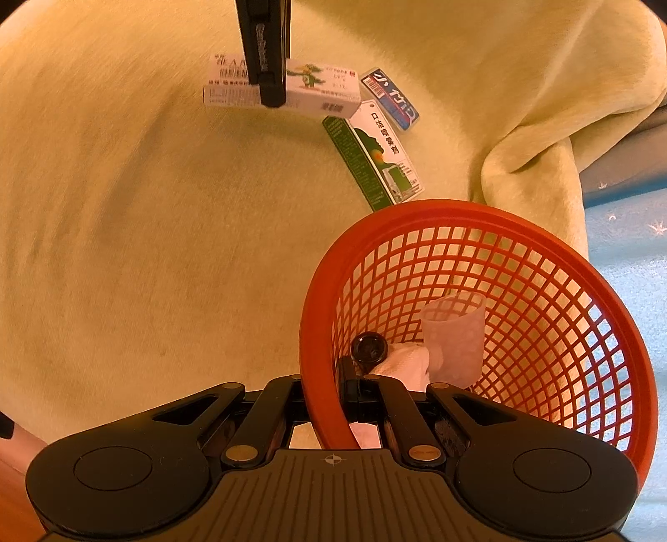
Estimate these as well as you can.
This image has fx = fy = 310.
Operator: Work out how far point column 130, row 100 is from the camera's viewpoint. Use m.
Robot: Around 0.211 meters.
Operator: Work out how far point column 402, row 405 is from the camera's viewpoint. Use m.
Robot: Around 0.078 meters.
Operator: Work out how far point column 565, row 253 is from the camera's viewpoint. Use m.
Robot: Around 0.163 meters.
Operator: Work out how far point column 222, row 157 is from the camera's viewpoint. Use m.
Robot: Around 0.252 meters.
Operator: Work out how far point column 186, row 197 is from the camera's viewpoint. Use m.
Robot: Around 0.236 meters.
Operator: Work out how far point column 191, row 270 is from the camera's viewpoint. Use m.
Robot: Around 0.237 meters.
